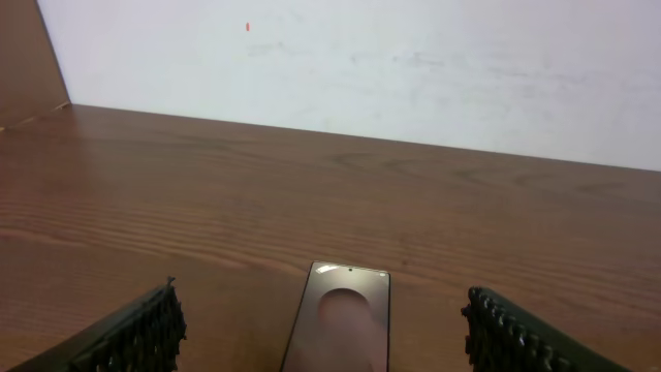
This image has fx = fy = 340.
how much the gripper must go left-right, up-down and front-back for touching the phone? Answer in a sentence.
The displacement from the fingertips to the phone in the end-effector frame is 8 millimeters right, 155 millimeters down and 123 millimeters forward.
